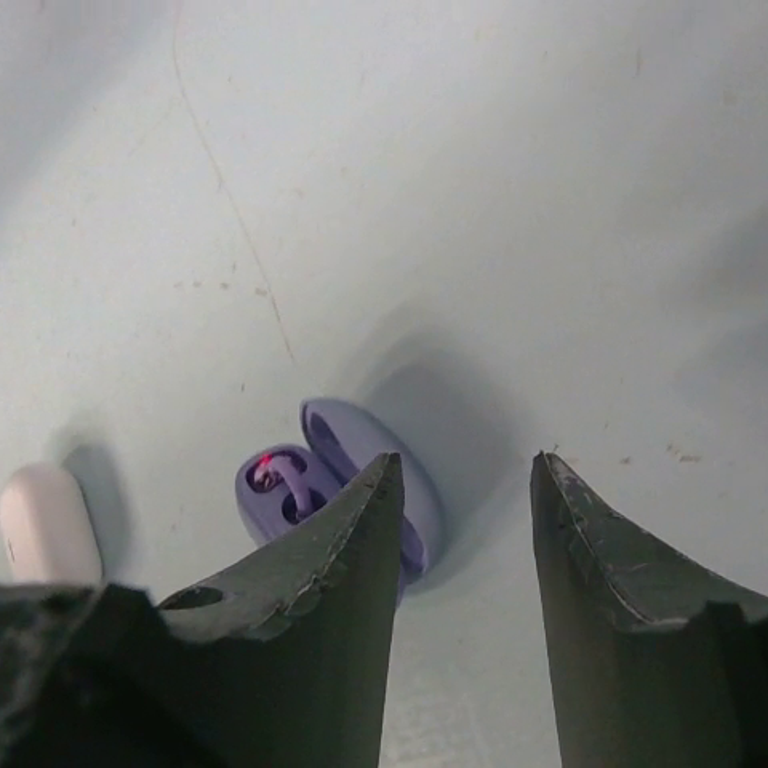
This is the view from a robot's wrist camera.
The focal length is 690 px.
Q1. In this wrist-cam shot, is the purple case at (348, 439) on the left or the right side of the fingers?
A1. left

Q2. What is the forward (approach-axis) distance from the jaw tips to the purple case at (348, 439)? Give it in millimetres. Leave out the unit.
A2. 33

